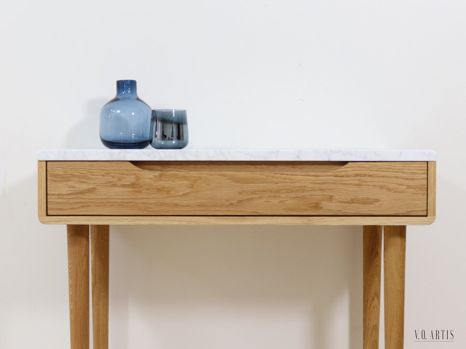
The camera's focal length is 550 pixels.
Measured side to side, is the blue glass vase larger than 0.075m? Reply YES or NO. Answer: YES
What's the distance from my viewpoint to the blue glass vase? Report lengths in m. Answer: 1.56m
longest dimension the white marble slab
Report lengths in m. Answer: 0.96m
